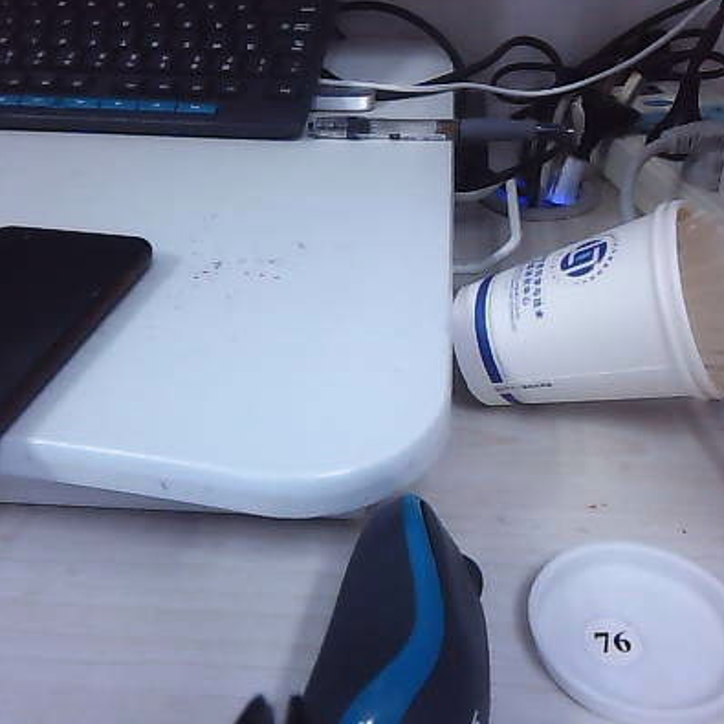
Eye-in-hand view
Which way do we move the white round lid at 646,638 to line it up with the gripper, right or left in the photo? Answer in JSON.
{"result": "left"}

To back off from the white cup at 580,323, should the gripper slide right or left? Answer in JSON.
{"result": "left"}

Which vertical direction in the image is the white cup at 580,323 from the white round lid at 646,638? Answer up or down. Answer in JSON.
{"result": "up"}

